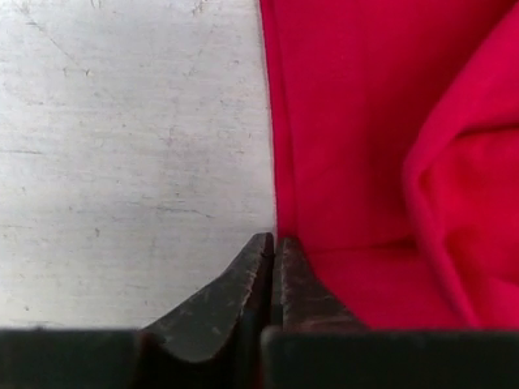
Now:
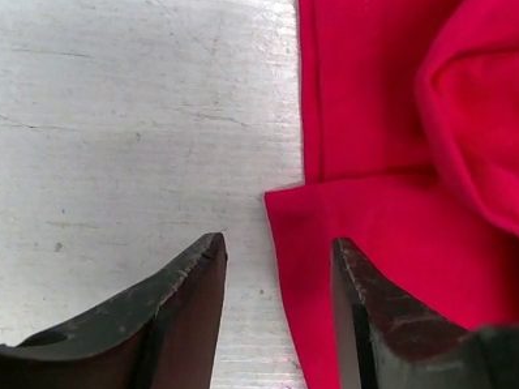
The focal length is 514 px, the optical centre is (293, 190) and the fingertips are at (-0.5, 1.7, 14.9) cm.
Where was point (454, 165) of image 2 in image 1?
[441, 264]
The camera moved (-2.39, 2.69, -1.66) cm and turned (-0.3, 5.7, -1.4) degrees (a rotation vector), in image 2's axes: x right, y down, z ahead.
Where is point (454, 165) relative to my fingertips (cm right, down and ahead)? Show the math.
In image 1: (441, 264)
Lens distortion: small
Without the rotation = (441, 264) rotated by (0.3, -5.7, 1.4) degrees = (385, 262)
Parallax in y = 262 − 165 = 97 px
Pixels from centre = 262 − 190 = 72 px
Depth = (focal length × move down − pixels from centre × move ahead) ÷ parallax = (514 × 2.69 − 72 × (-1.66)) ÷ 97 = (1382.66 − (-119.52)) ÷ 97 = 1502.18 ÷ 97 = 15.5 cm
Right of the camera = (x − centre x) × depth ÷ focal length = (454 − 293) × 15.5 ÷ 514 = 4.9 cm
Down from the camera = (y − centre y) × depth ÷ focal length = (165 − 190) × 15.5 ÷ 514 = -0.8 cm
Offset = (right, down, depth) − fingertips = (4.9, -0.8, 15.5) − (-0.5, 1.7, 14.9) = (5.4, -2.5, 0.6) cm
If I closed now, would that point be between the fingertips? no
